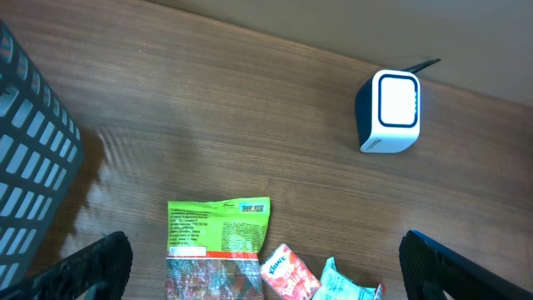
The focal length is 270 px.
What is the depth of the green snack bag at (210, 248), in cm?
35.1
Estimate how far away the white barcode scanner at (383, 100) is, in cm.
42.5
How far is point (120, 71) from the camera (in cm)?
44.4
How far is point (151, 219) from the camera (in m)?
0.377
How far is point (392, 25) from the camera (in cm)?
46.3
